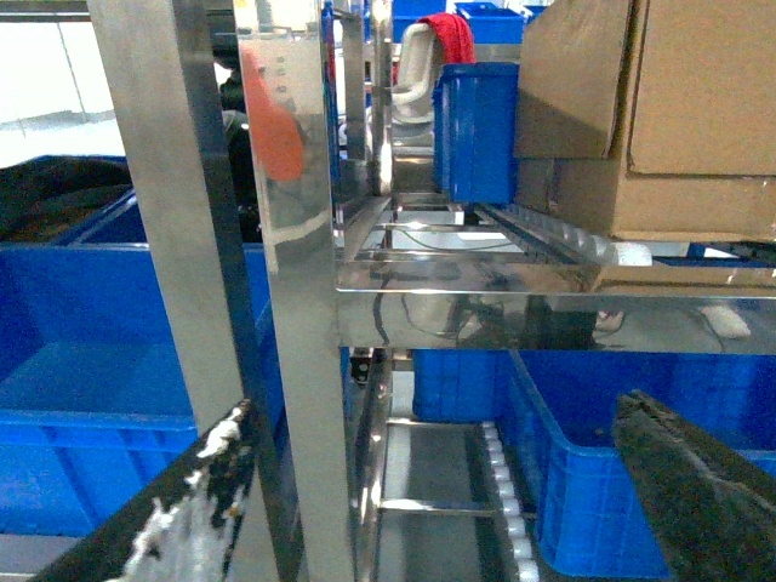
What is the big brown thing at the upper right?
A cardboard box
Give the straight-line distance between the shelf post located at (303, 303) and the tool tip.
about 17.6 centimeters
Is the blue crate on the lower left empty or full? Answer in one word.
Empty
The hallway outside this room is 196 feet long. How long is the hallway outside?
196 feet
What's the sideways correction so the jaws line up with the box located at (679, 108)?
right by 16.8 centimeters
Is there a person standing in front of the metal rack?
No, nobody is there.
